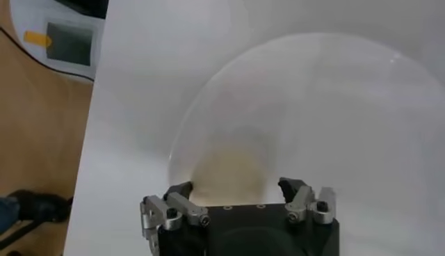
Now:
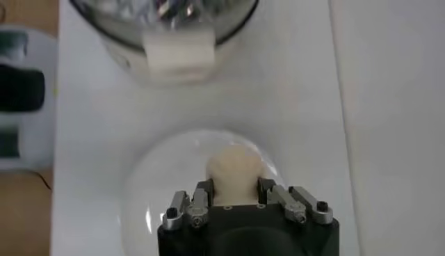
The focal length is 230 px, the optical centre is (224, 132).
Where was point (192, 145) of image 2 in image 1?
[321, 62]
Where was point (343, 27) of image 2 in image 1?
out of view
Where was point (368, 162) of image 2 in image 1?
out of view
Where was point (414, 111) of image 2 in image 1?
out of view
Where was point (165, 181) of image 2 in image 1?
[258, 114]
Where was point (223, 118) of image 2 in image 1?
[382, 32]
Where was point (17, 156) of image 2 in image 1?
[88, 64]
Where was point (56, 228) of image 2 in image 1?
[89, 139]
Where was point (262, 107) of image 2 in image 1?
out of view
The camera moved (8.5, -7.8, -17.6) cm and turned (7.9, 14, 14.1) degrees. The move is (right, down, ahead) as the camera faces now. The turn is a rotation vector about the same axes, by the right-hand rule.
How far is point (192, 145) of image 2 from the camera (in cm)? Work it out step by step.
Same point in image 1: (321, 62)
Lens distortion: small
Corrected for the turn = (321, 62) rotated by (-7.9, -14, -14.1) degrees = (244, 86)
Shift in y = 86 - 145 = -59 px
Pixels from centre = 86 - 132 = -46 px
Depth = (focal length * move down - pixels from centre * move ahead) / shift = (230 * (-7.8) - (-46) * (-17.6)) / (-59) = (-1794 - 809.6) / (-59) = -2603.6 / (-59) = 44.1 cm
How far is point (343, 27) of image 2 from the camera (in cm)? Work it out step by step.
Same point in image 1: out of view, so can't triangulate
Depth ≈ 56.3 cm
